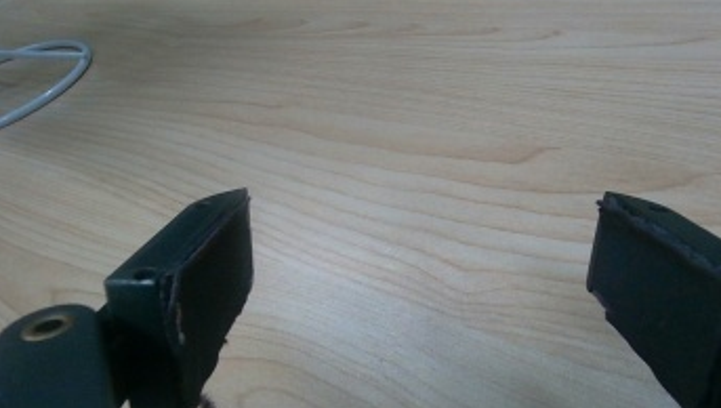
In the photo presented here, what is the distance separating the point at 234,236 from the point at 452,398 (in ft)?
0.239

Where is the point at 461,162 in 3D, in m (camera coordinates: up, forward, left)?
(0.016, 0.182, -0.041)

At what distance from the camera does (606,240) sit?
8.8cm

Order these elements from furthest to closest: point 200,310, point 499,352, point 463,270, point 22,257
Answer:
point 22,257, point 463,270, point 499,352, point 200,310

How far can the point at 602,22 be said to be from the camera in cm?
23.8

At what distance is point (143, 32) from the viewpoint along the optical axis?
0.366 meters

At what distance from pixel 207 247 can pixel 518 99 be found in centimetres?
16.9

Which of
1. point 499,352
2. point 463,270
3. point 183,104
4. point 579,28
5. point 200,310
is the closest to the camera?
point 200,310

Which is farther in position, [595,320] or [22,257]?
[22,257]

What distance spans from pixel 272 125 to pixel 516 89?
4.69 inches

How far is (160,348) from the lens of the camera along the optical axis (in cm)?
6.6

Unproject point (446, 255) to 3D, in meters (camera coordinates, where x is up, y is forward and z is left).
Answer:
(-0.017, 0.152, -0.029)

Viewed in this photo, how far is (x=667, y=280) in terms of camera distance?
0.234ft

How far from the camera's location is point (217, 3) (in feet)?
1.249

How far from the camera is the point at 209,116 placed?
0.819 ft

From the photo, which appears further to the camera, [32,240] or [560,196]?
[32,240]

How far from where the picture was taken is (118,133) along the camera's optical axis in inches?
10.08

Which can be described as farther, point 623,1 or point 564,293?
point 623,1

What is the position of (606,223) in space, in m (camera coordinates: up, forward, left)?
(-0.004, 0.088, -0.048)

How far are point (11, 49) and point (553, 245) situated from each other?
0.475 meters

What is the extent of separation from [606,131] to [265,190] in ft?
0.463

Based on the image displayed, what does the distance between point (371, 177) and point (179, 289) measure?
0.415 feet

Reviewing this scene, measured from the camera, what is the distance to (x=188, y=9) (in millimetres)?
384
